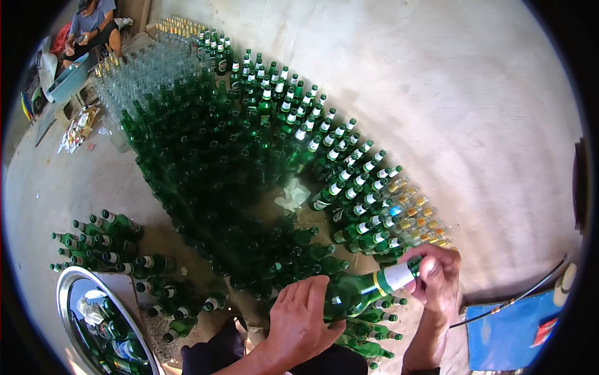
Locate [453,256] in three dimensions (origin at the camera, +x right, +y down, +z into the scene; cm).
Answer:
(20.6, 9.1, 17.4)

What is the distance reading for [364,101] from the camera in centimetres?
74.7

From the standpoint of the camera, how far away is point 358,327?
0.551 m

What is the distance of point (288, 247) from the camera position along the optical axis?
61.3 cm

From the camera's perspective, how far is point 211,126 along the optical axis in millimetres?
716

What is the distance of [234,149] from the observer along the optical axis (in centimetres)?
70.6

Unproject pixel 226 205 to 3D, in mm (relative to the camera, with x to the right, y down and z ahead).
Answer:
(-237, 66, 631)

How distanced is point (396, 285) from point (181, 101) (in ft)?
3.331

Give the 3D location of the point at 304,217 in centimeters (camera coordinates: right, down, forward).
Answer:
(4.0, 13.4, 83.4)

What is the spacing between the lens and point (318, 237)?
2.694 feet

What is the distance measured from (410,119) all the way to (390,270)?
67.7cm

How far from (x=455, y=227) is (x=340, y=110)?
0.883 metres

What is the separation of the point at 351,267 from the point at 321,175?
1.488 ft

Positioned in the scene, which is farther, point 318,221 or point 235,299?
point 318,221

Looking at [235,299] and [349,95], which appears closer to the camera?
[235,299]

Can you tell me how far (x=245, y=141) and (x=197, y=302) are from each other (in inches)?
24.65

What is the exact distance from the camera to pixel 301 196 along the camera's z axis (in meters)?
0.867

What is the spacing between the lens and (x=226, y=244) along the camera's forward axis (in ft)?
2.273

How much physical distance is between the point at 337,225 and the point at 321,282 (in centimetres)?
55.7

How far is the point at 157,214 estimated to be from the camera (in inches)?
26.23
